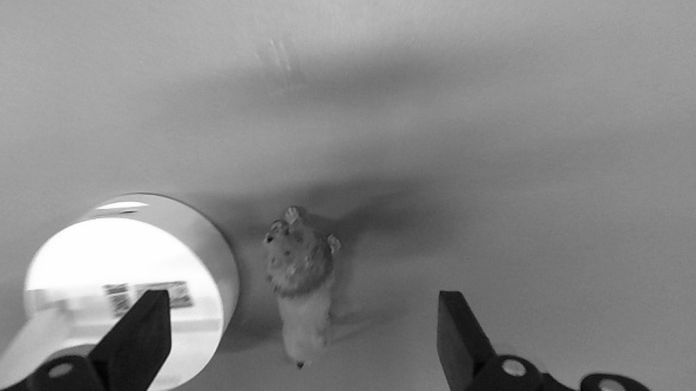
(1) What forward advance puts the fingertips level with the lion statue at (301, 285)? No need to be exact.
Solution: 4 centimetres.
